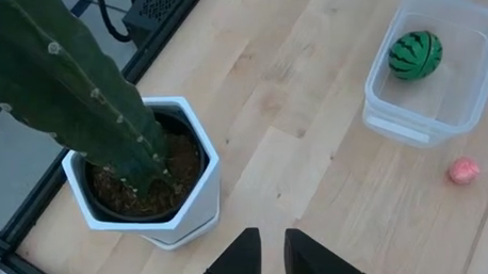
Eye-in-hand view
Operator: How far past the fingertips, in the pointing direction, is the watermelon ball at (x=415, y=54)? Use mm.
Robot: 371 mm or so.
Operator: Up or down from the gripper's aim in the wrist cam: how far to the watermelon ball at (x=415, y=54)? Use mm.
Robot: Move 65 mm up.
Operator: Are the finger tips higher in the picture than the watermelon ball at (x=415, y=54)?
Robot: No.
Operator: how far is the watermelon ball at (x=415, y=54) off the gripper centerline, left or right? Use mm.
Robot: About 207 mm to the right.
